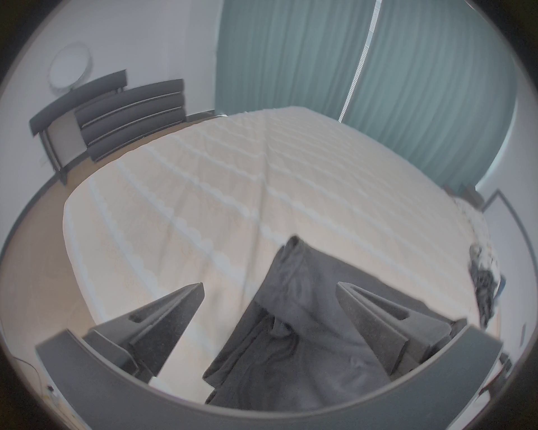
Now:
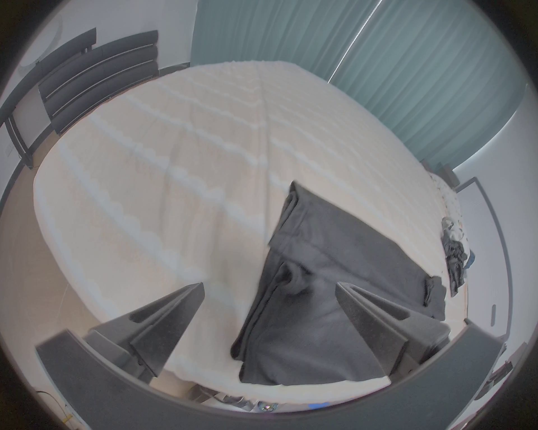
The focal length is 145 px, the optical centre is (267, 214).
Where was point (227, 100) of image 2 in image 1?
[233, 153]
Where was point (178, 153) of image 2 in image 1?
[182, 205]
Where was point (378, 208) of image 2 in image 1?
[387, 252]
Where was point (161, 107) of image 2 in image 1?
[175, 160]
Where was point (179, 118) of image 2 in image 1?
[188, 172]
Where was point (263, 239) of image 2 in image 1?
[242, 290]
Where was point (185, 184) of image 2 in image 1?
[183, 234]
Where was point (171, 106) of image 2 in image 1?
[184, 160]
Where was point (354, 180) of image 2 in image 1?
[357, 223]
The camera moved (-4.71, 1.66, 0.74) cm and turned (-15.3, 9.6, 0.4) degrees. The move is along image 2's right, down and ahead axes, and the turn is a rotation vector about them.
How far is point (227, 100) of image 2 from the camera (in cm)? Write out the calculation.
Same point in image 1: (233, 153)
Lens distortion: too large to triangulate
Depth ≈ 25.3 cm
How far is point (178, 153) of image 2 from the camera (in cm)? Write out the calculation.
Same point in image 1: (182, 205)
Lens distortion: too large to triangulate
Depth ≈ 16.1 cm
